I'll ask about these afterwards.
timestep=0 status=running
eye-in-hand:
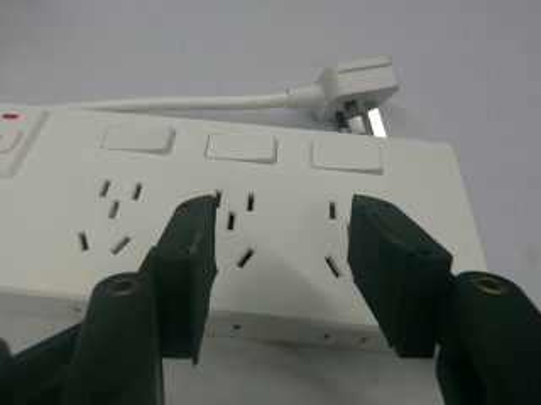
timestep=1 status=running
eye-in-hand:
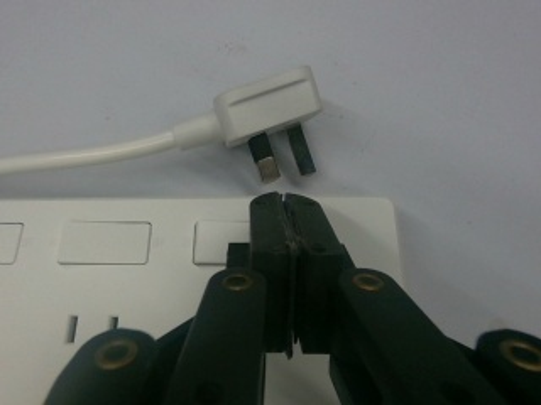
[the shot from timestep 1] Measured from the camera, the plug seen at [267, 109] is 12.0 cm away.
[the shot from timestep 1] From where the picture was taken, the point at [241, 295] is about 6.6 cm away.
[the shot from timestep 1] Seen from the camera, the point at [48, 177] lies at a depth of 15.0 cm.
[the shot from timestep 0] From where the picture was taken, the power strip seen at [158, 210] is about 13.5 cm away.
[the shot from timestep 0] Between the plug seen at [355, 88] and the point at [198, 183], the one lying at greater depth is the plug seen at [355, 88].
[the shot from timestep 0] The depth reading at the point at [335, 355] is 13.5 cm.
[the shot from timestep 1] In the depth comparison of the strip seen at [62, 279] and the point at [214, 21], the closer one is the strip seen at [62, 279].
